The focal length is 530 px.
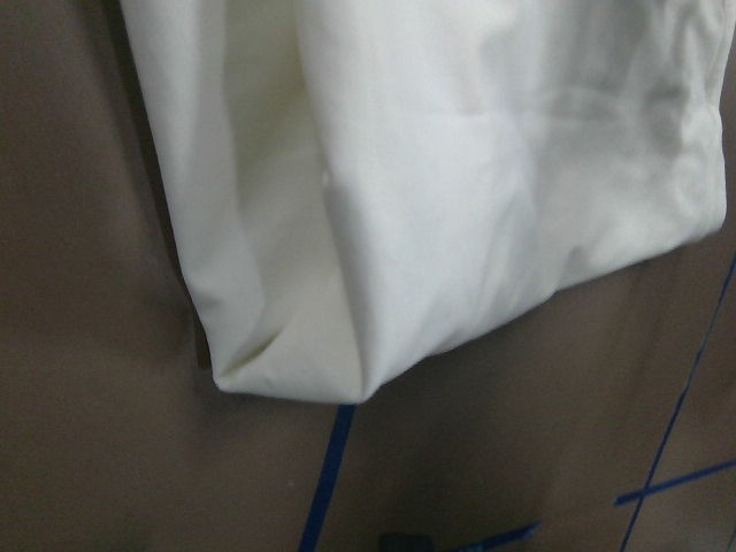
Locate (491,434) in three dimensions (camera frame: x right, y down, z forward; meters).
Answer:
(0.075, 0.094, 0.325)

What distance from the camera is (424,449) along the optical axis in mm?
289

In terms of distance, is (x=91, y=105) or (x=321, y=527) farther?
(x=321, y=527)

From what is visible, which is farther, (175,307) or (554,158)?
(554,158)

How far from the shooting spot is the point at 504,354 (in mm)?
306

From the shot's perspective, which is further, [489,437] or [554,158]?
[489,437]

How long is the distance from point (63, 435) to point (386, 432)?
0.145 m

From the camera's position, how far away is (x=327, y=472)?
25.0 cm

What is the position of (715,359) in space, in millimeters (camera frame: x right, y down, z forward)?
(341, 79, 523)

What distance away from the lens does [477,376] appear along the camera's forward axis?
0.977 feet

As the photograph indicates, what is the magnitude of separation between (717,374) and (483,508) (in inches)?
13.41

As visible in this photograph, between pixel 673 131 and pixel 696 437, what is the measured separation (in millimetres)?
374

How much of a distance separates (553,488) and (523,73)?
30.0 centimetres

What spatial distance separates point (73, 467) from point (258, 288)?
0.085 m

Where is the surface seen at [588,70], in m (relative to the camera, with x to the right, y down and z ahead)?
(0.111, -0.105, 0.270)

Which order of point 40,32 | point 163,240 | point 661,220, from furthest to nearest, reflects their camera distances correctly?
point 661,220
point 163,240
point 40,32

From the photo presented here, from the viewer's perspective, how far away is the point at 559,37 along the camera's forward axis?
9.86 inches

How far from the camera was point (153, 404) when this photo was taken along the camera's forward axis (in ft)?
0.618

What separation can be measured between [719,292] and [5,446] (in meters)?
0.529

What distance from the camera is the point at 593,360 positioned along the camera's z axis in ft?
1.228

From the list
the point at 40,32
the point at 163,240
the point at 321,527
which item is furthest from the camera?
the point at 321,527

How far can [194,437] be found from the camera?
0.202 meters

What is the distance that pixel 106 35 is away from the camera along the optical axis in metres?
0.147
